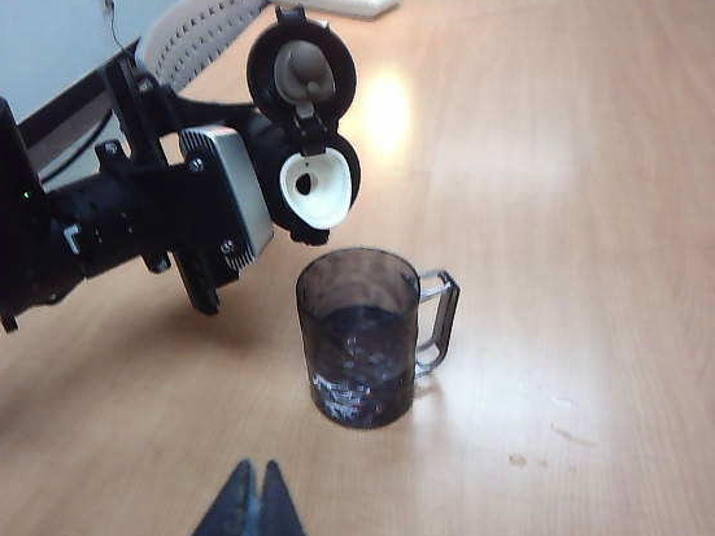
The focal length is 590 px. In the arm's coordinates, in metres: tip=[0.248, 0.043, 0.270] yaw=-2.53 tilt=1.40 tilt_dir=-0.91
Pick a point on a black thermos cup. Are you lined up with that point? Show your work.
Black thermos cup: at (306, 181)
Going straight down, the gripper lands: below the image
Offset right in the image: about -0.004 m
Offset up in the image: about 0.237 m
Image right, in the arm's axes = (cos(yaw), sin(yaw)) = (cos(-2.53), sin(-2.53)) = (-0.819, -0.574)
Image up, in the arm's axes = (-sin(yaw), cos(yaw)) = (0.574, -0.819)
Move = offset right * image right + offset up * image up = -0.004 * (-0.819, -0.574) + 0.237 * (0.574, -0.819) = (0.139, -0.192) m
Target = tip + move = (0.248, 0.043) + (0.139, -0.192) = (0.387, -0.149) m
Distance to move = sqrt(0.139^2 + (-0.192)^2) = 0.237 m
Lined up (within 0.02 m)? 0.237 >= 0.02, so no
